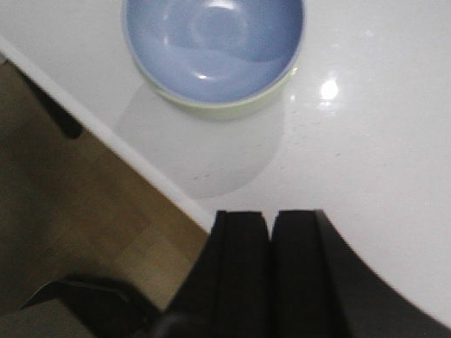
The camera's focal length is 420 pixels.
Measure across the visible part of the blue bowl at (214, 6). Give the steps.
Actual size: about 13.2 cm
Edge pixels: (123, 19), (302, 19)
Size in pixels = 302 - 123 = 179 px
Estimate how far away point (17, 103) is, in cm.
122.3
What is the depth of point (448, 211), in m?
0.33
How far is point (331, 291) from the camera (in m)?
0.08
